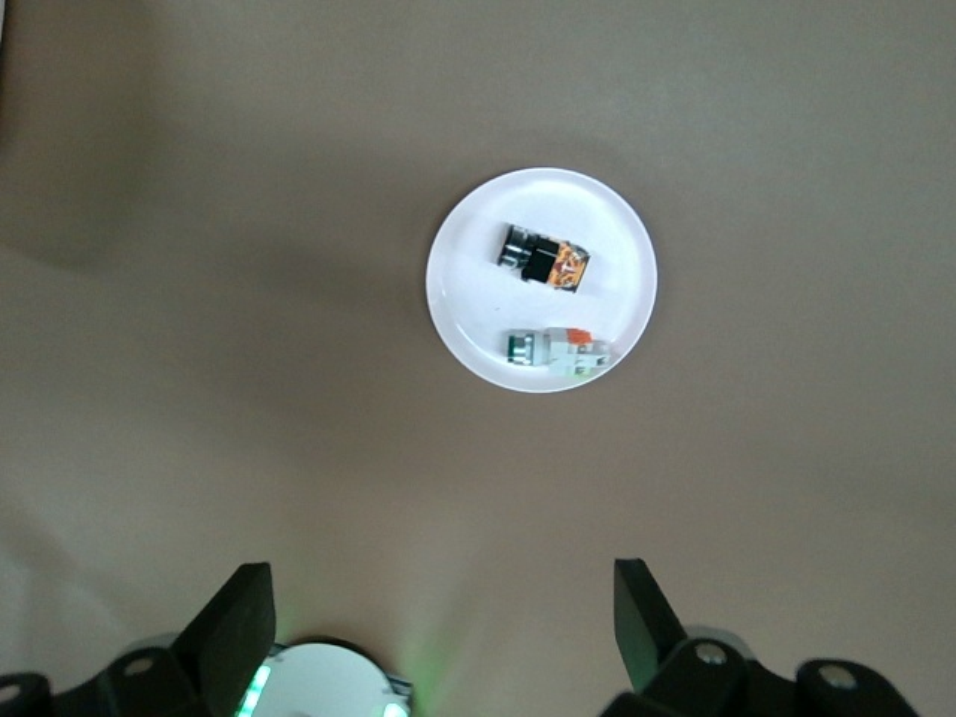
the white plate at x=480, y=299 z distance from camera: 48.5 cm
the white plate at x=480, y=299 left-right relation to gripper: right
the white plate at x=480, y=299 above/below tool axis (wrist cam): up by 7.3 cm
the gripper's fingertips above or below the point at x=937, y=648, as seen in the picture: above
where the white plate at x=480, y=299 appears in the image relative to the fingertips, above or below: above
